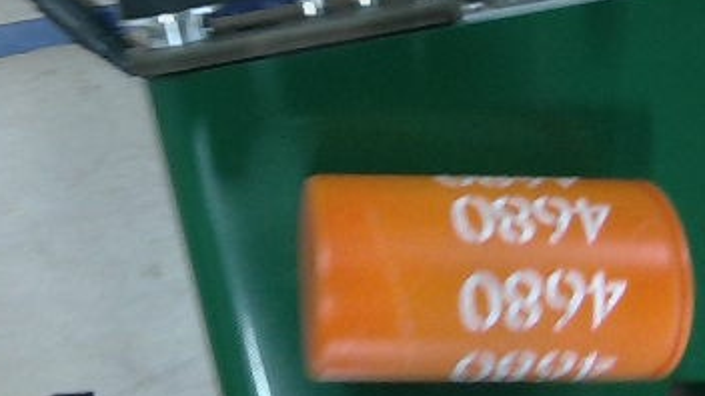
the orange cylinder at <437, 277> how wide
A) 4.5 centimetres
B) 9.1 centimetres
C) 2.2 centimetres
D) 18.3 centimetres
A
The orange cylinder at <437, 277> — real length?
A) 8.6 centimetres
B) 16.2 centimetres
A
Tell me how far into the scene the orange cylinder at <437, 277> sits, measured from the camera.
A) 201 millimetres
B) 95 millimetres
A
